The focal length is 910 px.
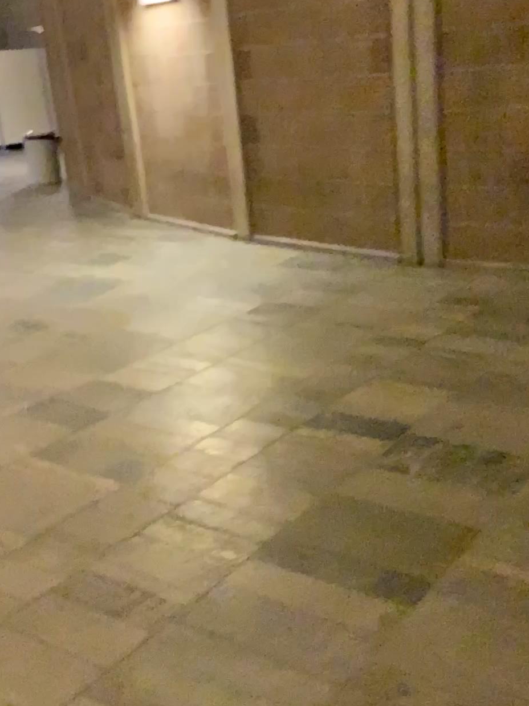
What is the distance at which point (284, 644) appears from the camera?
2494mm

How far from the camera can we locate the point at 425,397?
4.02m

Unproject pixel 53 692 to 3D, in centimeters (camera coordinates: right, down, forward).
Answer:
(-55, 88, 240)

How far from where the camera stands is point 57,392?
178 inches

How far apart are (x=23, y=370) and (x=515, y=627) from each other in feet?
10.4

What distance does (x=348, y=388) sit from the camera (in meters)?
4.21

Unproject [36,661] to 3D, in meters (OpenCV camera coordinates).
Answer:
(-0.62, 0.84, 2.53)

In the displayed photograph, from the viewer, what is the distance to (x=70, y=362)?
16.1ft

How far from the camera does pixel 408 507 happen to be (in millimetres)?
3117

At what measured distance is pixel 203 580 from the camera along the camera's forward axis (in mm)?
2832

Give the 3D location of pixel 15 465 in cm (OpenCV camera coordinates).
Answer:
(-101, 46, 376)

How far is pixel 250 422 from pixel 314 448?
1.34 feet

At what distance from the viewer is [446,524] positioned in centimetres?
298

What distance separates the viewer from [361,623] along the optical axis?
254 cm
